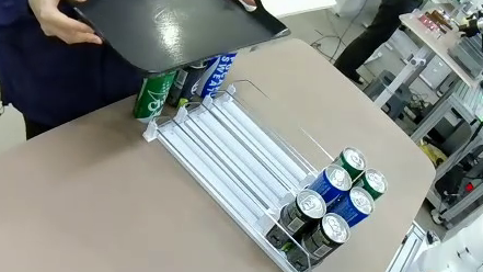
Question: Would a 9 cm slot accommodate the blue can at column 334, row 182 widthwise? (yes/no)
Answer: yes

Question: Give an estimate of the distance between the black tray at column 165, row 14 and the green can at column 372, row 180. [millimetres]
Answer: It's about 447 mm.

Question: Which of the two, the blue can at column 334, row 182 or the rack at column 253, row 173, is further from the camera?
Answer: It would be the rack.

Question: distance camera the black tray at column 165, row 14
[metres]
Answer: The depth is 0.596 m.

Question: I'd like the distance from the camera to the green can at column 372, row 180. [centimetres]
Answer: Maybe 66.4 cm.

